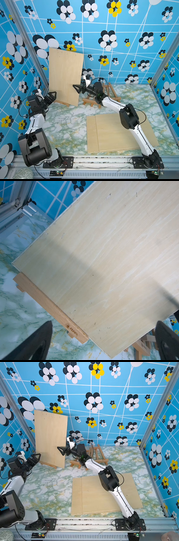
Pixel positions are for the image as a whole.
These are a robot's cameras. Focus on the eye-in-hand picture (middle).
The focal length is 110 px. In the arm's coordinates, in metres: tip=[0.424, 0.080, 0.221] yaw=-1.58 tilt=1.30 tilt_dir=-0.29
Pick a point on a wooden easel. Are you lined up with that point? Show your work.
Wooden easel: at (50, 307)
Spot straight below the gripper: (26, 347)
Gap right in the image: about 0.003 m
Gap up in the image: about 0.060 m
Image right, in the arm's axes = (cos(yaw), sin(yaw)) = (cos(-1.58), sin(-1.58)) = (-0.009, -1.000)
Image up, in the arm's axes = (-sin(yaw), cos(yaw)) = (1.000, -0.009)
Move = gap right * image right + gap up * image up = 0.003 * (-0.009, -1.000) + 0.060 * (1.000, -0.009) = (0.060, -0.004) m
Goal = tip + move = (0.424, 0.080) + (0.060, -0.004) = (0.484, 0.076) m
Distance to move = sqrt(0.060^2 + (-0.004)^2) = 0.060 m
Lined up (within 0.02 m)? 0.060 >= 0.02, so no
